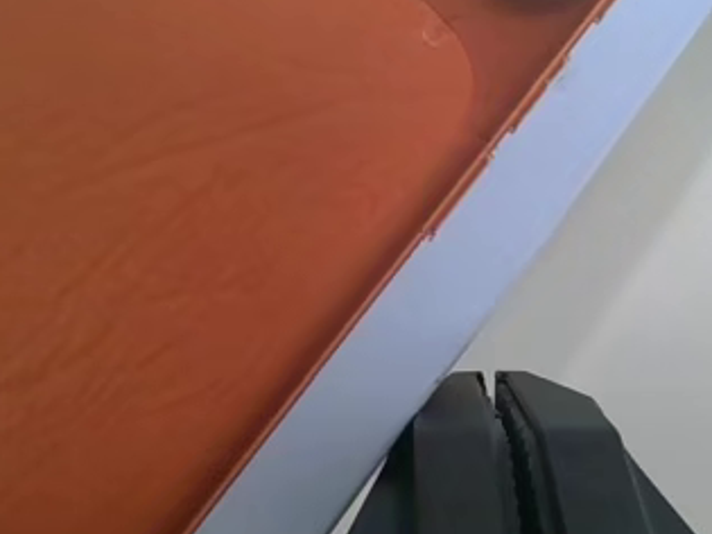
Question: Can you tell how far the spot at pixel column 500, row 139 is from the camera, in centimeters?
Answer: 8.9

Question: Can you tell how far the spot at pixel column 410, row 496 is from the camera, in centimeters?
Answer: 7.2

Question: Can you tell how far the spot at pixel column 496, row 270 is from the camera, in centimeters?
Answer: 8.6

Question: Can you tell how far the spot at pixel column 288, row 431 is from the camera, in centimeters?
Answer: 7.9

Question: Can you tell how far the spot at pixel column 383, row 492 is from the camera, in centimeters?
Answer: 7.5

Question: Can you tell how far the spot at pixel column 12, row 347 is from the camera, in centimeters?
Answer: 8.6

